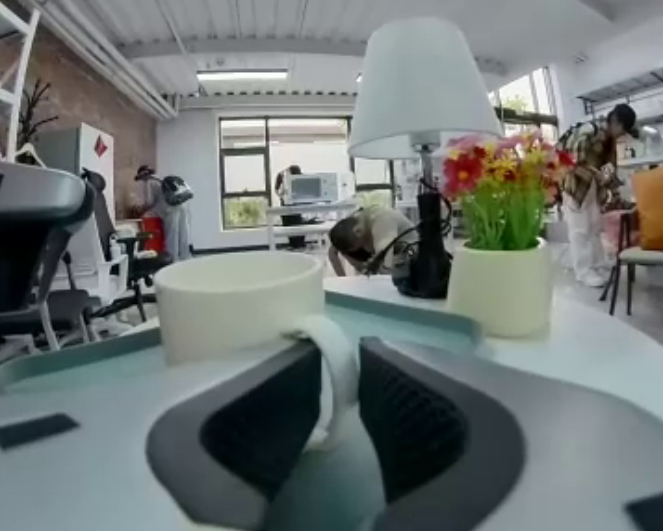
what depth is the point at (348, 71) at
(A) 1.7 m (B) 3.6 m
B
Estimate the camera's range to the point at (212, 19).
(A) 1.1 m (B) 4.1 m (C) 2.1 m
C
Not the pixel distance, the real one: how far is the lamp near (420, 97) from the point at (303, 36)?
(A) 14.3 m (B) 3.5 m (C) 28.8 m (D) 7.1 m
B
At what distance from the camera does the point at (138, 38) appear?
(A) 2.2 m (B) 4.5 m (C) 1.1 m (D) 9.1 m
A
